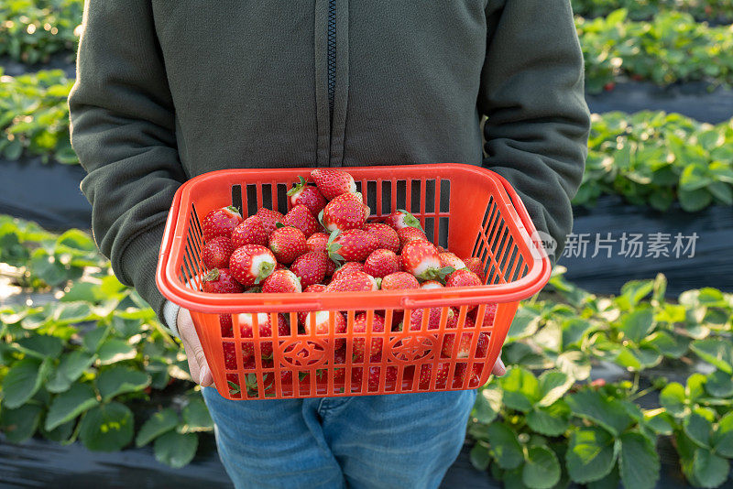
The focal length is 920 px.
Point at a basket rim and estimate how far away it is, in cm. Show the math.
Pixel: (354, 298)
Opposite edges: (156, 270), (546, 254)
Apparent size = sqrt((546 - 156)**2 + (270 - 254)**2) = 390 px
Actual size ~ 33.0 cm
Depth = focal length * actual size / apparent size = 920 * 33.0 / 390 = 77.8 cm
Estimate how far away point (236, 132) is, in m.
0.949
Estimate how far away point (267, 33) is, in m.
0.905
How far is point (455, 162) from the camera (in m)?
1.001
